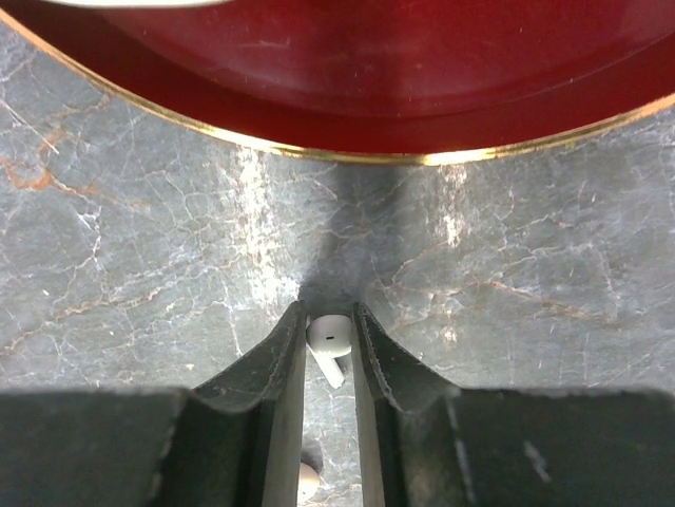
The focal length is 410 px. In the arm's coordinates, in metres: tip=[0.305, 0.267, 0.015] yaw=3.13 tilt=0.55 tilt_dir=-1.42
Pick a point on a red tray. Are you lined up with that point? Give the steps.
Red tray: pixel (427, 81)
Going straight down, the gripper lands at: (330, 311)
Error right in the image ≈ 0.030 m
Error up in the image ≈ 0.076 m
Image right, in the arm's axes = (cos(yaw), sin(yaw)) = (cos(3.13), sin(3.13)) = (-1.000, 0.012)
Image up, in the arm's axes = (-sin(yaw), cos(yaw)) = (-0.012, -1.000)
Move = error right * image right + error up * image up = 0.030 * (-1.000, 0.012) + 0.076 * (-0.012, -1.000) = (-0.031, -0.076) m
Goal = tip + move = (0.305, 0.267) + (-0.031, -0.076) = (0.274, 0.191) m
Distance to move = sqrt((-0.031)^2 + (-0.076)^2) = 0.082 m
Lined up (within 0.02 m)? 0.082 >= 0.02, so no
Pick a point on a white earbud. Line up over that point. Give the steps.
White earbud: pixel (329, 333)
Going straight down, the gripper lands at: (330, 311)
Error right in the image ≈ 0.000 m
Error up in the image ≈ -0.007 m
Image right, in the arm's axes = (cos(yaw), sin(yaw)) = (cos(3.13), sin(3.13)) = (-1.000, 0.012)
Image up, in the arm's axes = (-sin(yaw), cos(yaw)) = (-0.012, -1.000)
Move = error right * image right + error up * image up = 0.000 * (-1.000, 0.012) + (-0.007) * (-0.012, -1.000) = (0.000, 0.007) m
Goal = tip + move = (0.305, 0.267) + (0.000, 0.007) = (0.305, 0.274) m
Distance to move = sqrt(0.000^2 + 0.007^2) = 0.007 m
Lined up before the move (within 0.02 m)? 0.007 < 0.02, so yes
